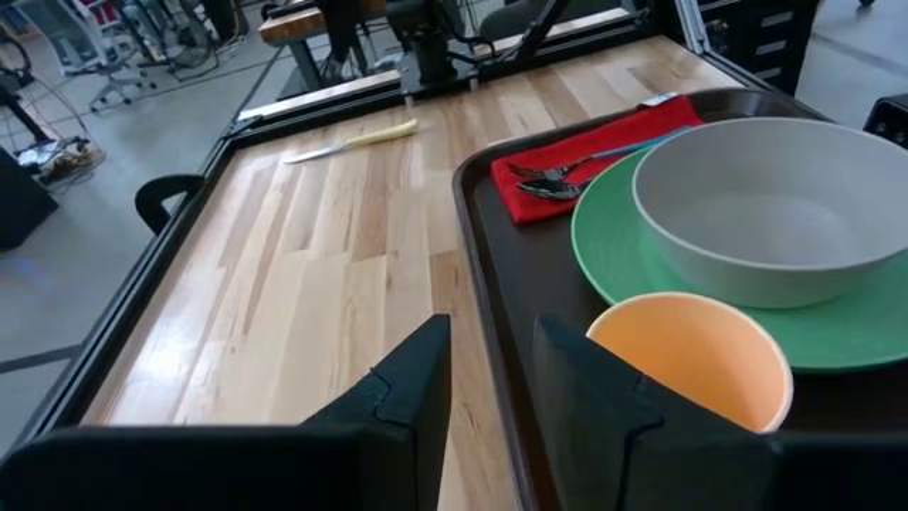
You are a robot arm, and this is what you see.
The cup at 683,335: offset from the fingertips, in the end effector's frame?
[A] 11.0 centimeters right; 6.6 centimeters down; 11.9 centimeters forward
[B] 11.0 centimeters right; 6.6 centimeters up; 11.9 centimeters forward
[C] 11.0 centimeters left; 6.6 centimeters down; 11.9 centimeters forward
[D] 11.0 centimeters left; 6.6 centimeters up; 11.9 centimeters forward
[A] 11.0 centimeters right; 6.6 centimeters down; 11.9 centimeters forward
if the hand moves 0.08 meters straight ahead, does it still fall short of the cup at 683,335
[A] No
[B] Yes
[B] Yes
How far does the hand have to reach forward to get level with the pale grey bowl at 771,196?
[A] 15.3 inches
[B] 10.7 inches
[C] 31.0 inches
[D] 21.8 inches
[B] 10.7 inches
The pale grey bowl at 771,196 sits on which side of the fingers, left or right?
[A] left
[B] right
[B] right
